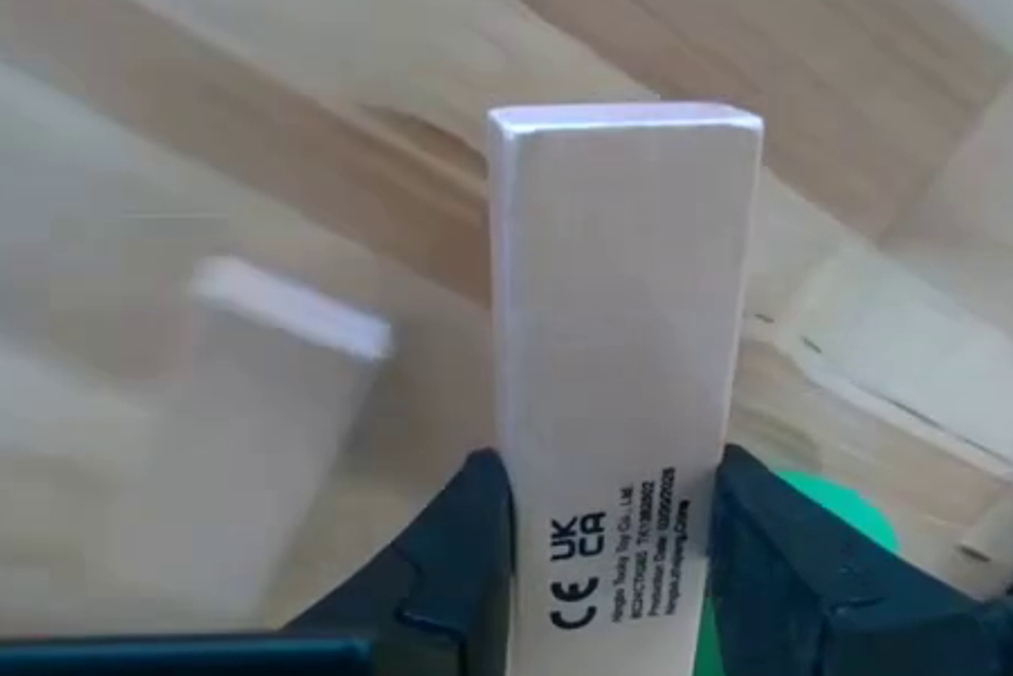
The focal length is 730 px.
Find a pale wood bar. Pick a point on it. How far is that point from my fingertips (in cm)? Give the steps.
Where the fingertips would meet: at (599, 481), depth ≈ 10.9 cm
Pale wood bar: at (625, 355), depth ≈ 8.8 cm
Forward = object depth − fingertip depth = 8.8 − 10.9 = -2.1 cm
Right of the fingertips ≈ 0.1 cm
Down from the fingertips ≈ -1.9 cm
Straight-line distance = √(forward² + right² + down²) = √((-2.1)² + 0.1² + (-1.9)²) = 2.8 cm
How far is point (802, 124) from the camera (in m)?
0.13
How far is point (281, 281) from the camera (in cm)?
12.8
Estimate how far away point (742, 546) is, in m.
0.08
